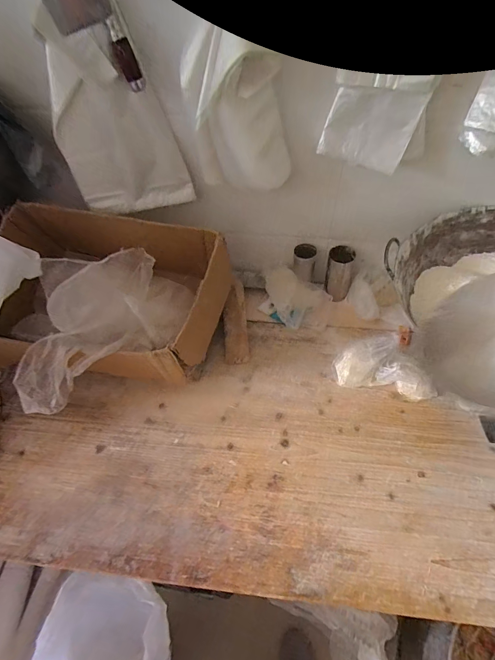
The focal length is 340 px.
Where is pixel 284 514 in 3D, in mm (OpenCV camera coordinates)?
(78, 382, 670)

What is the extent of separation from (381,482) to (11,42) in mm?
1346

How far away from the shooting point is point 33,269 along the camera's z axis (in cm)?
76.8

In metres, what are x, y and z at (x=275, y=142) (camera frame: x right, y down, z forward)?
(0.062, -0.396, 0.741)

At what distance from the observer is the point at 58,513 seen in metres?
0.692

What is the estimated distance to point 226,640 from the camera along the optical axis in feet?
3.569

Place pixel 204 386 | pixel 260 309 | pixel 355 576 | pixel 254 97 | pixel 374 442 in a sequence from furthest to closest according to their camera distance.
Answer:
pixel 260 309 → pixel 204 386 → pixel 374 442 → pixel 254 97 → pixel 355 576

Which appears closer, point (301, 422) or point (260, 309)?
point (301, 422)

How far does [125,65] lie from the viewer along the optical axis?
706mm

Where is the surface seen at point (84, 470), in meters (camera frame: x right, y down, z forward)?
(-0.359, 0.312, 0.742)

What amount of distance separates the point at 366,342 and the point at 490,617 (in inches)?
22.88

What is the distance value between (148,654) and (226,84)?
3.643 feet

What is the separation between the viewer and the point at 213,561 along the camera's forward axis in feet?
2.063

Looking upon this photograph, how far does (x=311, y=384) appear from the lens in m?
0.850

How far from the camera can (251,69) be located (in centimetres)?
65.3

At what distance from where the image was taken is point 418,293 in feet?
2.594

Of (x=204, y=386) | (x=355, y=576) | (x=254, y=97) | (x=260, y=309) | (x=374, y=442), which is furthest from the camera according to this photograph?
(x=260, y=309)

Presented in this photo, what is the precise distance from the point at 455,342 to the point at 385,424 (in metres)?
0.331

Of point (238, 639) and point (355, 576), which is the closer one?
point (355, 576)

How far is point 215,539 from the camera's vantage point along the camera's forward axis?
2.133ft

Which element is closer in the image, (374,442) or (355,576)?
(355,576)

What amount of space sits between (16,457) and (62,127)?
721mm

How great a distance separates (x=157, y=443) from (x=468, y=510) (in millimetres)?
681
